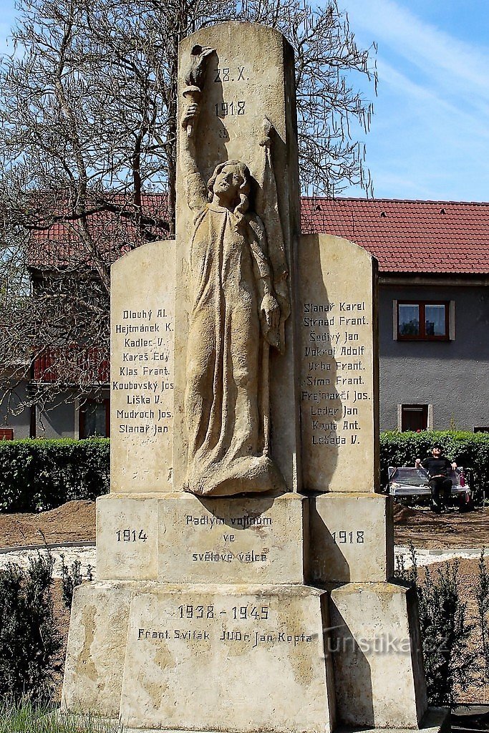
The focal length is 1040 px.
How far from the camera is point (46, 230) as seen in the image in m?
16.6

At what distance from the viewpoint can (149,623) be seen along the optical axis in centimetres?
575

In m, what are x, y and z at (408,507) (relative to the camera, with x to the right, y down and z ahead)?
(3.33, 2.86, 21.02)

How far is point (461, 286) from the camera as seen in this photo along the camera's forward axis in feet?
89.6

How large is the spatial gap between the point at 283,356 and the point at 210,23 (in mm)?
10477

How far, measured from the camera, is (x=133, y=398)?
6.36 metres

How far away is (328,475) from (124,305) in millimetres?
1634

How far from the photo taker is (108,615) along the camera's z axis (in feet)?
19.7

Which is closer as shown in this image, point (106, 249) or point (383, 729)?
point (383, 729)

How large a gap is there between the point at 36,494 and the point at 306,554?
1707 centimetres

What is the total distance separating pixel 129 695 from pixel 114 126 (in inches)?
444

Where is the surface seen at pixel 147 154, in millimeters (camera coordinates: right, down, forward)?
(-1463, -3179, 15555)

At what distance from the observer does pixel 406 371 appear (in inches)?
1072

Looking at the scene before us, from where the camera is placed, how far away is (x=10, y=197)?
1571 centimetres

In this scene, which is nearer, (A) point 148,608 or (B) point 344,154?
(A) point 148,608

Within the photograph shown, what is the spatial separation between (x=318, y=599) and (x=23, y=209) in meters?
11.3

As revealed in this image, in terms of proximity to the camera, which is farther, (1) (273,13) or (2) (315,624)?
(1) (273,13)

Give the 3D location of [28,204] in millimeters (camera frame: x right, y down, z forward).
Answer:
(-3272, -2462, 15719)

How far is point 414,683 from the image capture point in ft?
18.6

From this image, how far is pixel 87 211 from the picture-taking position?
15.9m

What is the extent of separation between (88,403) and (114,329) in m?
17.9
